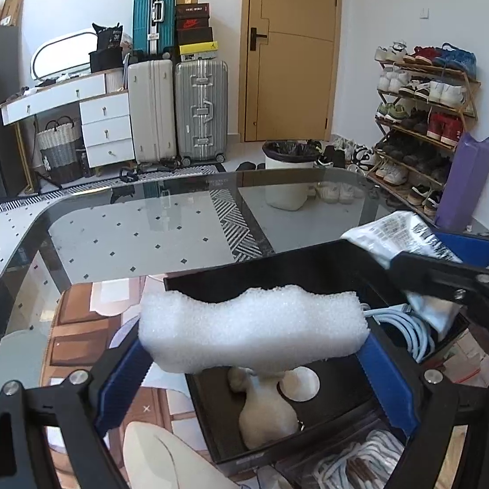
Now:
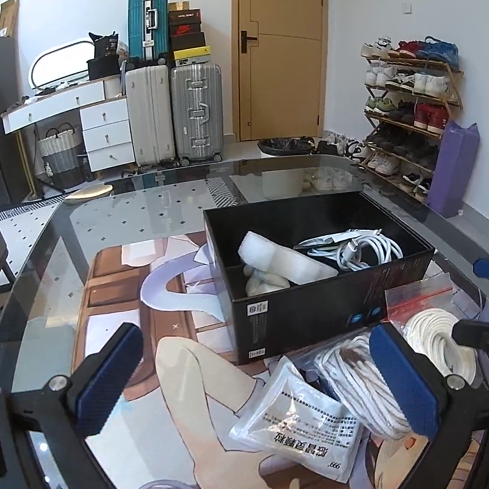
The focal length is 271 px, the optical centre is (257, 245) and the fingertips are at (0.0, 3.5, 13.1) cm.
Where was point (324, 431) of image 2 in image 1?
out of view
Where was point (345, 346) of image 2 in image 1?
[353, 455]
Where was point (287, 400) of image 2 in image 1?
out of view
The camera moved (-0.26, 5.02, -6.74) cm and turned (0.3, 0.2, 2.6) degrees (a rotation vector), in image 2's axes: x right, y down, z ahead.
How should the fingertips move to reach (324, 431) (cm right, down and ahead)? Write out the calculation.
Same point in image 1: out of view, so can't triangulate
Depth ≈ 14.1 cm
Right of the camera ≈ 4.3 cm
Down from the camera ≈ 12.0 cm
From the fingertips = (right, down, depth) − fingertips = (4.3, 12.0, 14.1) − (0.0, 3.5, 13.1) = (4.3, 8.5, 1.0) cm
Between the fingers? no
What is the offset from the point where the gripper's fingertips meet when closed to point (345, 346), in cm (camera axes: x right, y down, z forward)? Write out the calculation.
Same point in image 1: (353, 455)
Lens distortion: too large to triangulate
Depth ≈ 18.5 cm
Right of the camera ≈ 6.6 cm
Down from the camera ≈ 7.5 cm
From the fingertips = (right, down, depth) − fingertips = (6.6, 7.5, 18.5) − (0.0, 3.5, 13.1) = (6.6, 4.0, 5.4) cm
Between the fingers? no
